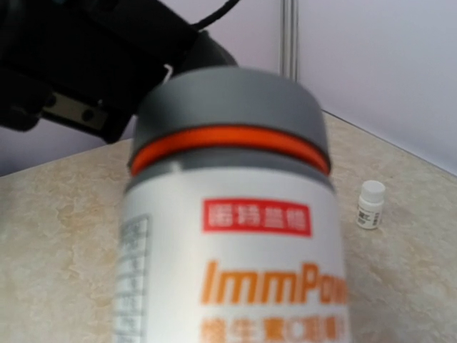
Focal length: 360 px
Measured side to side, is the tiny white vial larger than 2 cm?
Yes
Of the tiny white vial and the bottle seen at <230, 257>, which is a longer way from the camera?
tiny white vial
